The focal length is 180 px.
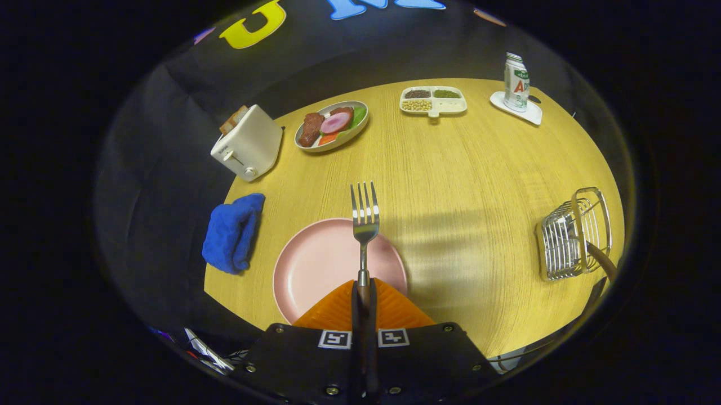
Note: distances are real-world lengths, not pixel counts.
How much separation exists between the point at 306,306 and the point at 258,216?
0.233 m

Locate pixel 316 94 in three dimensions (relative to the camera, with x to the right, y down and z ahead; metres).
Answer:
(-0.190, -0.491, 0.550)

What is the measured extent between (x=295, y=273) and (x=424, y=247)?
0.199 metres

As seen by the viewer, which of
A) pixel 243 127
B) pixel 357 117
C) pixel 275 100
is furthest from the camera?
pixel 275 100

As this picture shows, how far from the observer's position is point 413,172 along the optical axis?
29.0cm

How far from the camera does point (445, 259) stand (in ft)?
0.670

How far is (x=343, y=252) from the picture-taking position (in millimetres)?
250

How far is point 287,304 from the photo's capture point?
0.217 meters

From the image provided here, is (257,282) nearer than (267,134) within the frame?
Yes

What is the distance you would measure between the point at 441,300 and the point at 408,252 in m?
0.086

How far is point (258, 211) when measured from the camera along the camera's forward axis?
340mm

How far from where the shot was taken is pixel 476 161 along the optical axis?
0.259 m

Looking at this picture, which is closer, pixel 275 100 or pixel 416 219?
pixel 416 219

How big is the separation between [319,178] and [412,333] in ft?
1.113

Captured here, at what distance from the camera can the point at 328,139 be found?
1.255 feet

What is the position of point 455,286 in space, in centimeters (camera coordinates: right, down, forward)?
(11.0, 11.2, 18.1)

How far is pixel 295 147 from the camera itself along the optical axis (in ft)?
1.494
